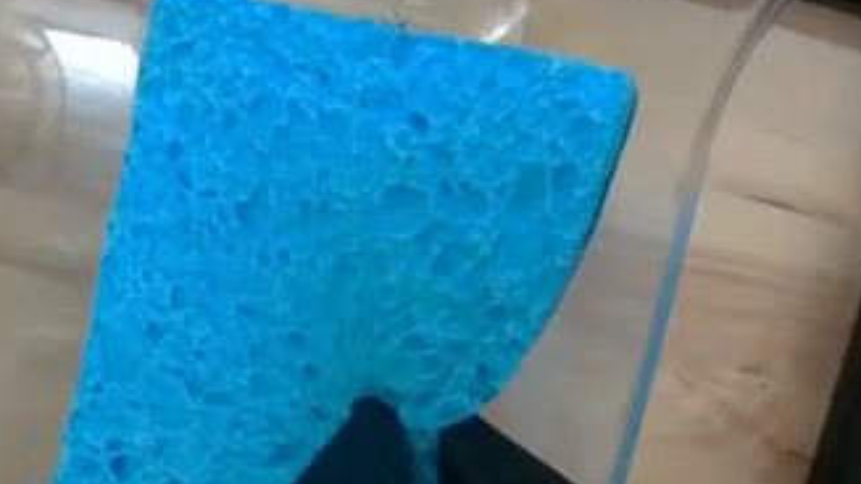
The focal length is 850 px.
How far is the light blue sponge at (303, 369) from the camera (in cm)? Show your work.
Real size ≈ 5.1 cm
Endpoints: (91, 322), (477, 408)
Apparent size = √((477 - 91)² + (408 - 322)²) = 395 px
Distance = focal length × real size / apparent size = 850 × 5.1 / 395 = 11.0 cm
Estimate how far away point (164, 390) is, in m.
0.11
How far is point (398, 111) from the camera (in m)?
0.10
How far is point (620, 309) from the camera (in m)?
0.22
